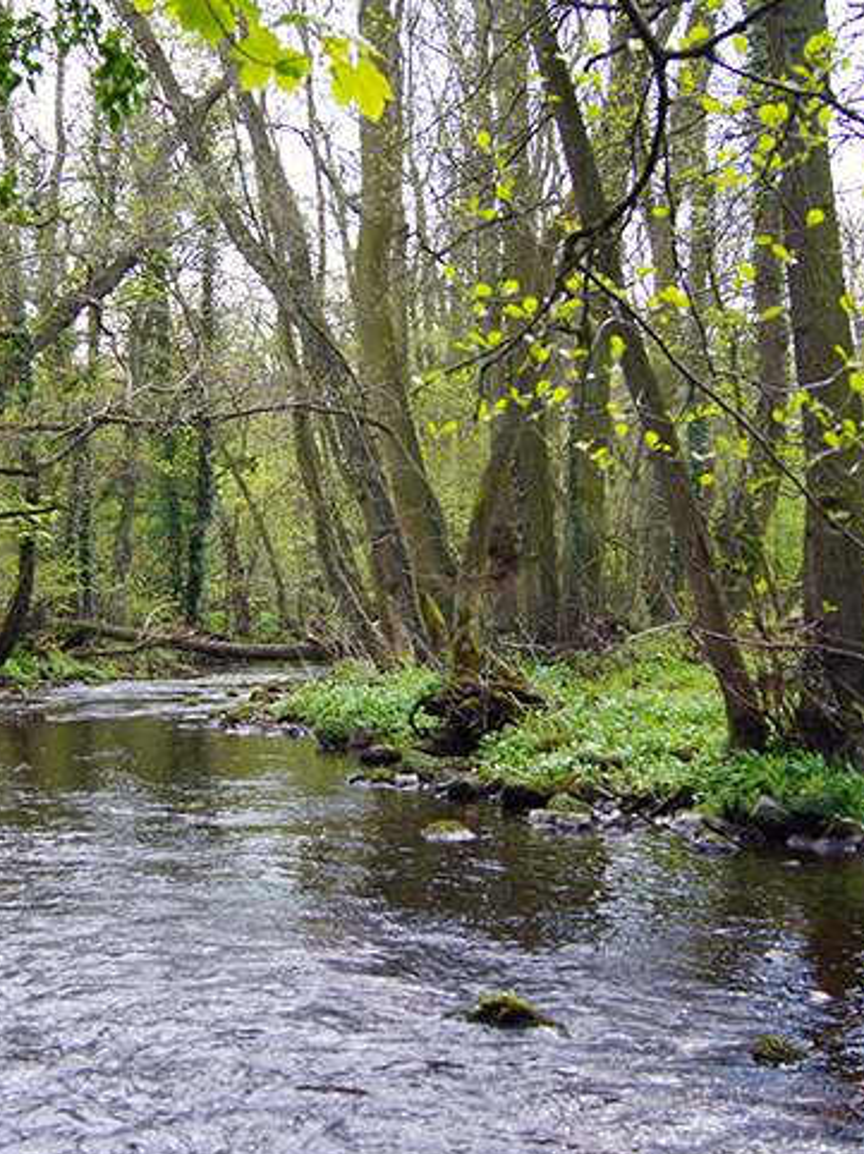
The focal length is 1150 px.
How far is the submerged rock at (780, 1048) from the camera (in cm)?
485.5
